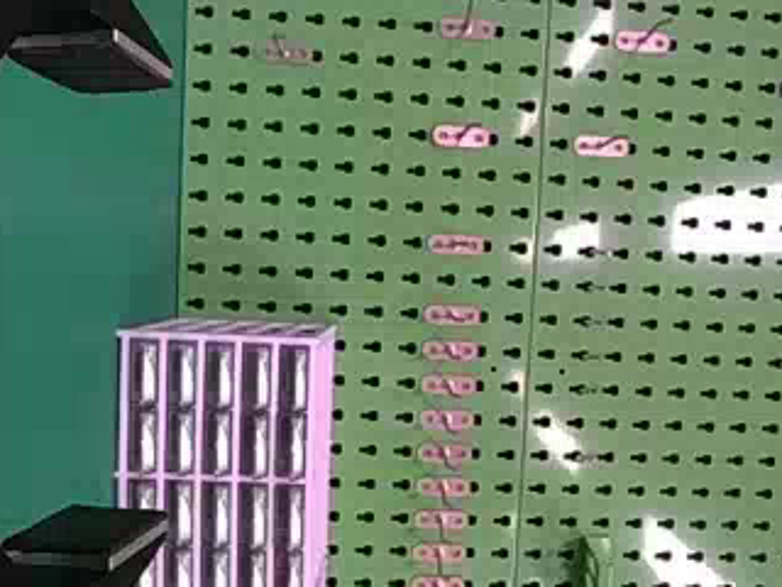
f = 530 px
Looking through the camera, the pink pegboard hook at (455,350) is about 0.751 m away.
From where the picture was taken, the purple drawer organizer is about 0.591 m away.
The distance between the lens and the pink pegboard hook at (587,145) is 0.742 m.
